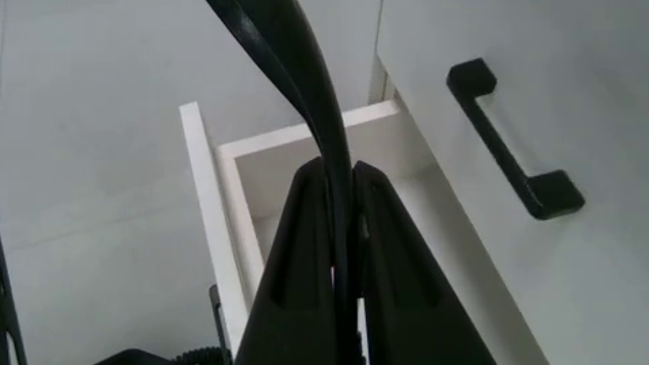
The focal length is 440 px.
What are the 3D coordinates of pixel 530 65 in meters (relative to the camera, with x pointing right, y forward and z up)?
(0.100, 0.218, 0.057)

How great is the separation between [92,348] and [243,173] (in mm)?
628

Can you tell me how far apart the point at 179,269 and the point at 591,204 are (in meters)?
0.811

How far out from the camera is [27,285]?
894 mm

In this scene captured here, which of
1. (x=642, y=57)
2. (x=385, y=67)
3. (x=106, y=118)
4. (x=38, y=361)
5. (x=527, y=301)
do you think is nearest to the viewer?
(x=642, y=57)

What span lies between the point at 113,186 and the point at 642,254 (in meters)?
1.010

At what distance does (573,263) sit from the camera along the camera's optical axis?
227 millimetres

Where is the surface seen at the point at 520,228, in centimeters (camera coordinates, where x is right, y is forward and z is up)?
(11.6, 26.5, -2.7)

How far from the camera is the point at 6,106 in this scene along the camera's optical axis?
1.134 m

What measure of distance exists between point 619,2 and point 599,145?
58 millimetres

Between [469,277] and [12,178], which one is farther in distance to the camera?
[12,178]

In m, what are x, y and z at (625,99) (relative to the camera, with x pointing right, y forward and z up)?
(0.114, 0.171, 0.031)

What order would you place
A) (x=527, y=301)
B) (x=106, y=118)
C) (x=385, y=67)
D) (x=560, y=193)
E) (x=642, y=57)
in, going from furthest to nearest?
(x=106, y=118) → (x=385, y=67) → (x=527, y=301) → (x=560, y=193) → (x=642, y=57)

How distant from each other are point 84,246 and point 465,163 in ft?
2.899

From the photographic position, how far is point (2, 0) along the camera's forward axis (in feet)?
4.399

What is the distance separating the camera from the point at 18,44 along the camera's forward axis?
1241 millimetres

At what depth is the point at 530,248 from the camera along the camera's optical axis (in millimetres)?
261

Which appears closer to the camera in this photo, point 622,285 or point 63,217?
point 622,285

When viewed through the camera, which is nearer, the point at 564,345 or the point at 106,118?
the point at 564,345

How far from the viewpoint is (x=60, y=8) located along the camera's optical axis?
4.226 feet

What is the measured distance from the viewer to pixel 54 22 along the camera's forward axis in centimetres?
126.2

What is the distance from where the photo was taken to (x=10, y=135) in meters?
1.089

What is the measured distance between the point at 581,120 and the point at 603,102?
15 mm
